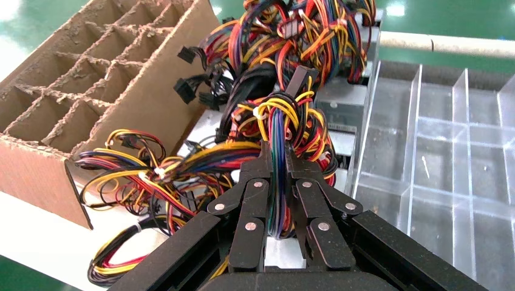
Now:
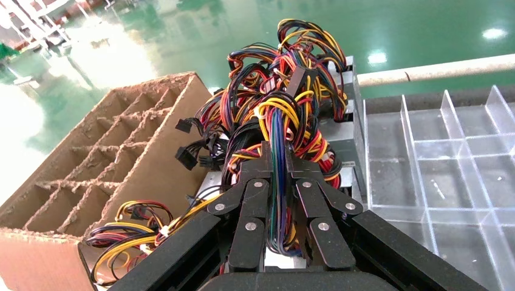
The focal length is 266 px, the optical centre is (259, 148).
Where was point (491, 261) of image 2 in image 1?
[452, 240]
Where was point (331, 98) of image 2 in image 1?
[352, 57]
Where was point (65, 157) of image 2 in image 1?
[49, 62]
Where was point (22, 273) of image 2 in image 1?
[5, 176]
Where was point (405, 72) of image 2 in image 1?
[432, 40]
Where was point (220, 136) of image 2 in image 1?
[224, 73]
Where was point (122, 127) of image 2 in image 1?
[114, 38]
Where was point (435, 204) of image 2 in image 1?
[419, 181]
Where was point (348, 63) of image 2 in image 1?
[376, 18]
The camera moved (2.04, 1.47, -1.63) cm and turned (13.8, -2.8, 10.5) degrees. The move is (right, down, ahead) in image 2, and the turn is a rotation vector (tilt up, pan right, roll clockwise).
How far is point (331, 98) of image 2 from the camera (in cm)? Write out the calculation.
Same point in image 1: (352, 57)
Lens distortion: small
Corrected for the turn = (352, 57) rotated by (-13.8, 2.8, -10.5) degrees = (349, 107)
Shift in x = 349 − 331 = 18 px
Pixels from centre = 349 − 259 = 90 px
Depth = (focal length × move right − pixels from centre × move ahead) / shift = (266 × 2.04 − 90 × (-1.63)) / 18 = (542.64 − (-146.7)) / 18 = 689.34 / 18 = 38.3 cm
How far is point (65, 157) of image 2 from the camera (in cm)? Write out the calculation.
Same point in image 1: (49, 62)
Lens distortion: small
Corrected for the turn = (49, 62) rotated by (-13.8, 2.8, -10.5) degrees = (69, 166)
Shift in y = 166 − 157 = 9 px, too small to triangulate
Depth by eye ≈ 57.1 cm
